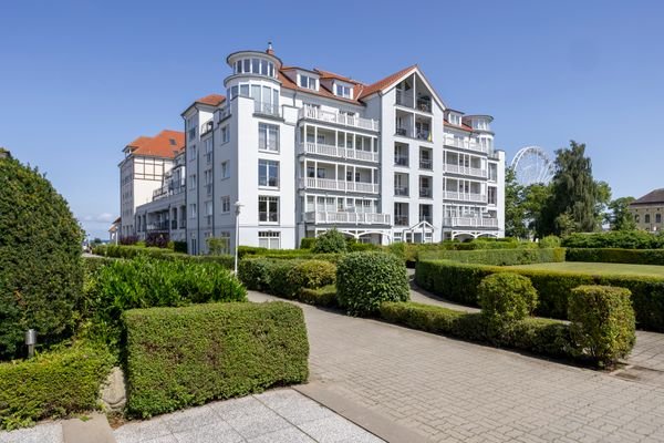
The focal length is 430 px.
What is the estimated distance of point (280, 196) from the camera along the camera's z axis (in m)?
34.2

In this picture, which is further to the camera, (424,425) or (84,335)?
(84,335)

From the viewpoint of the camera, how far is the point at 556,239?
116ft

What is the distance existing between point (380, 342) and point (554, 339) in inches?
126

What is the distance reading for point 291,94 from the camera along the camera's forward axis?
35750 mm

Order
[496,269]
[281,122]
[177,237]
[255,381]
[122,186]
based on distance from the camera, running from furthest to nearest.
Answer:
[122,186], [177,237], [281,122], [496,269], [255,381]

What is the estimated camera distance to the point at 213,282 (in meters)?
6.46

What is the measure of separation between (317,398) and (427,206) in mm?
38640

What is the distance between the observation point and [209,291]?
20.9 ft

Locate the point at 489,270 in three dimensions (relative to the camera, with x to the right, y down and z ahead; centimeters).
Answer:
(503, 157, 1360)

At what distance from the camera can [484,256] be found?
82.7ft

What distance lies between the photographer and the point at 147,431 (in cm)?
459

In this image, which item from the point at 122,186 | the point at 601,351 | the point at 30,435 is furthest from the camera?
the point at 122,186

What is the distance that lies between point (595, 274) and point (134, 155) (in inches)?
2451

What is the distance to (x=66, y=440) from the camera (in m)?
4.21

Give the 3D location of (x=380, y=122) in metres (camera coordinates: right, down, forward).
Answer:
(4.37, -8.99, 38.69)

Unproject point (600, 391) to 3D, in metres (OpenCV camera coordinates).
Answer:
(3.70, 2.34, 5.88)

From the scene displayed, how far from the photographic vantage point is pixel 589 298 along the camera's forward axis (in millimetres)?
6766

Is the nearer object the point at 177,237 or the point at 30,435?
the point at 30,435

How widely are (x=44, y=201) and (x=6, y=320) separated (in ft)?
4.60

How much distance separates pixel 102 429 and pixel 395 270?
8001 millimetres

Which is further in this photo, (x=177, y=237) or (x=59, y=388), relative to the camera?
(x=177, y=237)

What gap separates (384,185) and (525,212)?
121 feet
